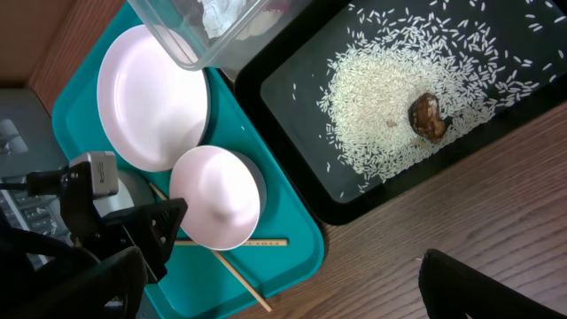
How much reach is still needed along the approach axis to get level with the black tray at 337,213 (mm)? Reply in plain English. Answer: Along where the gripper points, the separation between its tips and the black tray at 337,213 is 185 millimeters.
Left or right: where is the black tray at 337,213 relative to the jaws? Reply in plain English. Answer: The lateral correction needed for the black tray at 337,213 is to the right.
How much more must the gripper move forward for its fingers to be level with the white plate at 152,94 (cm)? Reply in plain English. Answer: Moving straight along its axis, the tool tip reaches the level of the white plate at 152,94 after 31 centimeters.
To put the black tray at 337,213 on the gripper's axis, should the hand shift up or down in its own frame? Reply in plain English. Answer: For pointing at the black tray at 337,213, the required vertical shift in gripper coordinates is down.
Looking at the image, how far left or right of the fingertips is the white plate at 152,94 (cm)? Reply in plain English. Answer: I need to move sideways to line up with the white plate at 152,94, and the move is 18 centimeters to the left.
